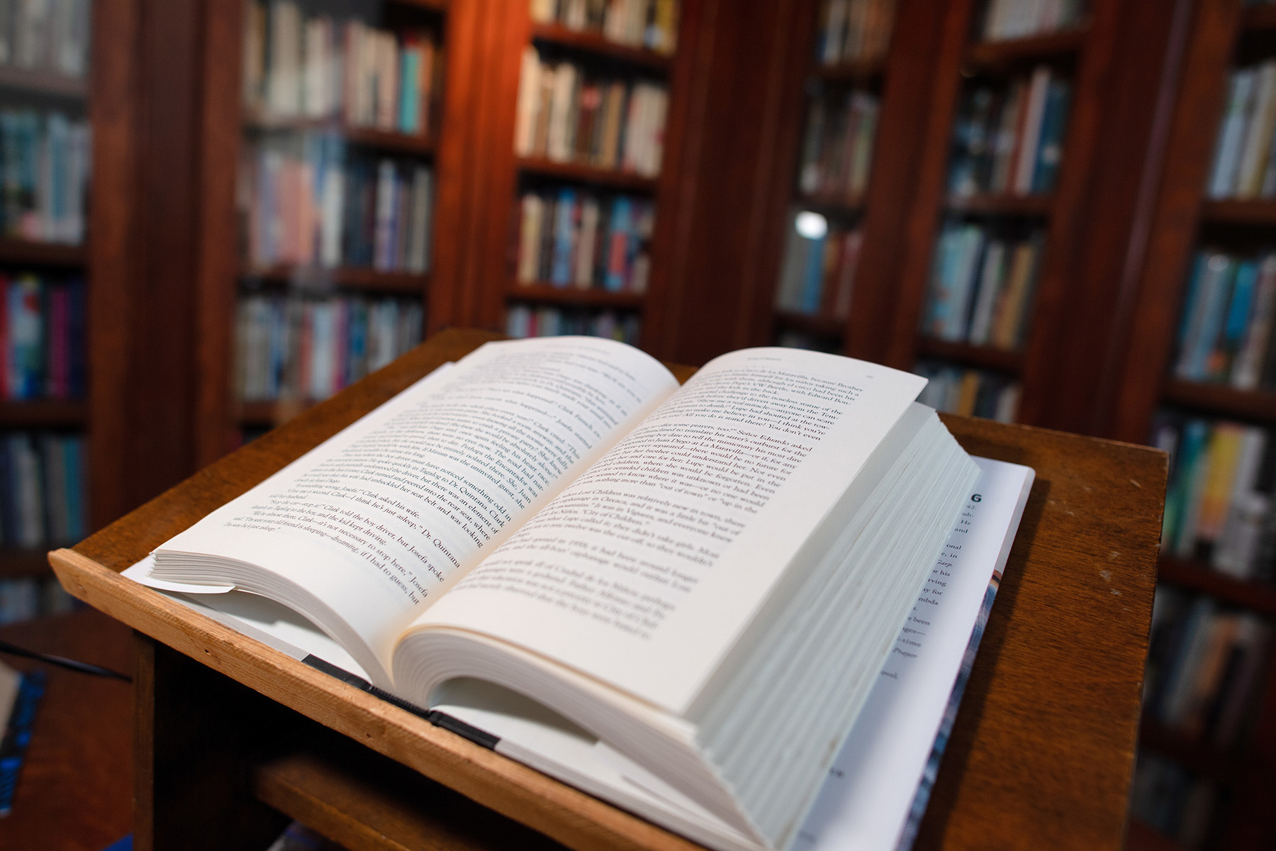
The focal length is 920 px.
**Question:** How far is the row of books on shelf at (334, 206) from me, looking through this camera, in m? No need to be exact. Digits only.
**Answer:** 2.2

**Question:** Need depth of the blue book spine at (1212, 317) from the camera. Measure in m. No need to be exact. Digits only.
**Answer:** 1.8

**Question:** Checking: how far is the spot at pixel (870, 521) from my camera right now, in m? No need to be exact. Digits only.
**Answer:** 0.8

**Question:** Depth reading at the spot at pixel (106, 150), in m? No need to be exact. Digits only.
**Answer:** 1.9

